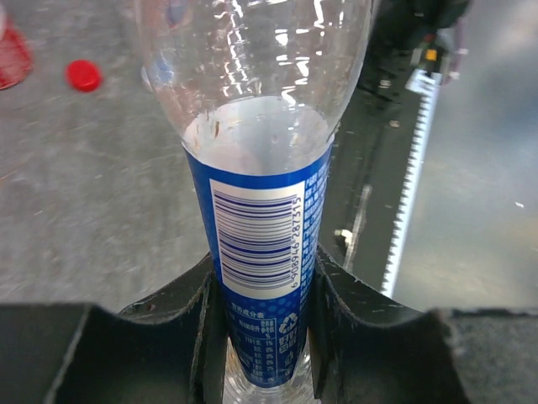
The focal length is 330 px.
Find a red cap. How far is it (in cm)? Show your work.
Position in the image: (82, 75)
Edge pixels: (83, 60), (83, 91)
Apparent size = 91 − 60 = 31 px
Real size ≈ 3.3 cm
Depth = focal length × real size ÷ apparent size = 330 × 3.3 ÷ 31 = 35.1 cm
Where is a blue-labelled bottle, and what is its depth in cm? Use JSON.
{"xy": [255, 97], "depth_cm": 6.7}
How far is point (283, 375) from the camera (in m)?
0.11
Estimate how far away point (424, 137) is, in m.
0.44
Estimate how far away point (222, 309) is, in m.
0.07
